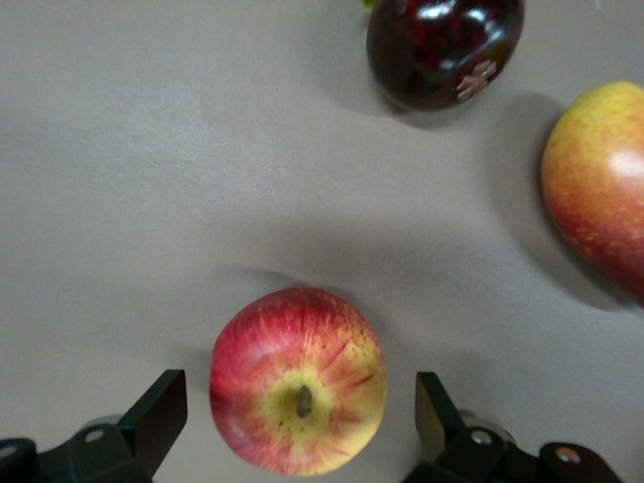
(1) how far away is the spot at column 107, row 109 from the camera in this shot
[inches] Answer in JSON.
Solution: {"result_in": 7.5}
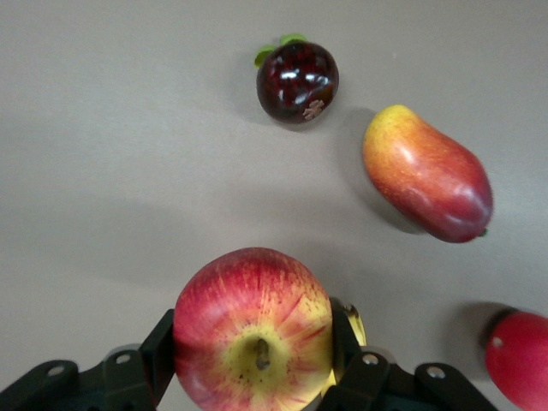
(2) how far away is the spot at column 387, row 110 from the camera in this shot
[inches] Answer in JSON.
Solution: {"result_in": 9.9}
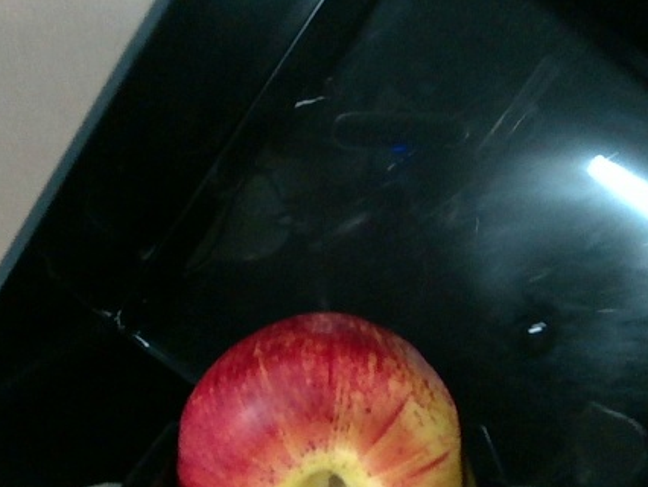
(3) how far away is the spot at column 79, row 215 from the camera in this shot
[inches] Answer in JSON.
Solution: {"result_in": 6.8}
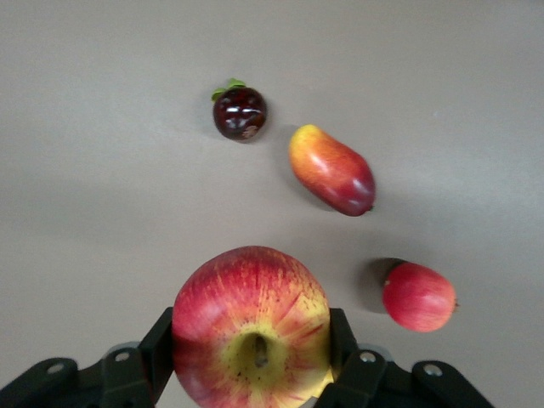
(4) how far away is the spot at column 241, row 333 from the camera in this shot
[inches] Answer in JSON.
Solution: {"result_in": 5.0}
